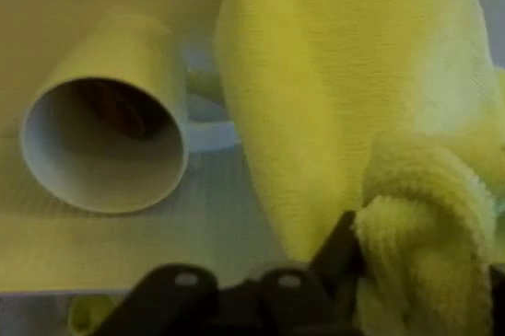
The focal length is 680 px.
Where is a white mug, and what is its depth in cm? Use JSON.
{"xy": [111, 172], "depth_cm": 37.1}
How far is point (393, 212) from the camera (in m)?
0.17
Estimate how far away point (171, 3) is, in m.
0.40
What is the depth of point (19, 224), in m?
0.36
